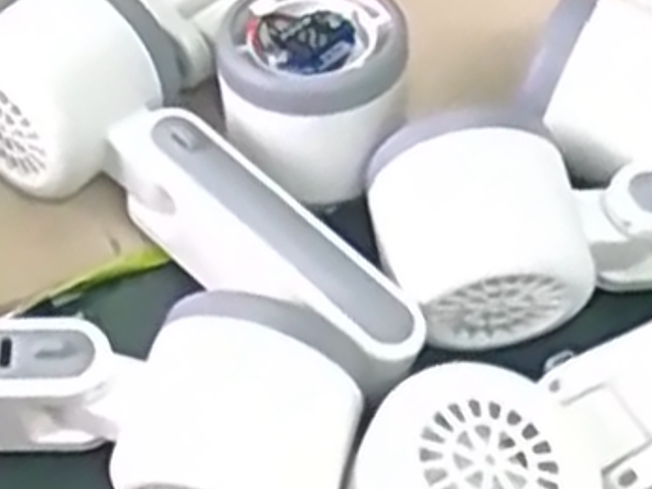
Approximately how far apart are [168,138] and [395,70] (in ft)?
0.231

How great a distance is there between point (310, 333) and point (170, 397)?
1.59 inches

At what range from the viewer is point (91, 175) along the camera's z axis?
1.266 feet

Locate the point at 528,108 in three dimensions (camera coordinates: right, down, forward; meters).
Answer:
(0.062, -0.042, 0.394)

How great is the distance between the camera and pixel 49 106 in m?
0.369

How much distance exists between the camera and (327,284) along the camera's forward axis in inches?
13.77

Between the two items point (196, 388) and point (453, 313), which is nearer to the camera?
point (196, 388)

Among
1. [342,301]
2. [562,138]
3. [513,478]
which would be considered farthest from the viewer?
[562,138]

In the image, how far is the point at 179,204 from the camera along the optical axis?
1.236 feet

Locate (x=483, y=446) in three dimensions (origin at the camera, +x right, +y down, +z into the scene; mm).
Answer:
(38, 49, 312)

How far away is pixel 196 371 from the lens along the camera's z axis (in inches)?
12.88

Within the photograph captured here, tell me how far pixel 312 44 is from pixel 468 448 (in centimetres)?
13.7

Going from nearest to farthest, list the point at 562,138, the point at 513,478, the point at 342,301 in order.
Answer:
the point at 513,478 → the point at 342,301 → the point at 562,138

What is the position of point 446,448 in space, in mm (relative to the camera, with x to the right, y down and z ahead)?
(28, 49, 309)

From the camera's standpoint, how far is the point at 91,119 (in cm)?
37.1

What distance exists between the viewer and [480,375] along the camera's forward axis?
32.7 cm

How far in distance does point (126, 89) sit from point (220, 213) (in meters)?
0.048

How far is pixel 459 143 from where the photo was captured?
1.189 ft

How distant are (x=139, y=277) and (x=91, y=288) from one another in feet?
0.053

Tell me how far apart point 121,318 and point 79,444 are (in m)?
0.057

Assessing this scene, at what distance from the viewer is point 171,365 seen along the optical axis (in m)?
0.329

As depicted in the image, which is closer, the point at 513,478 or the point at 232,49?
the point at 513,478
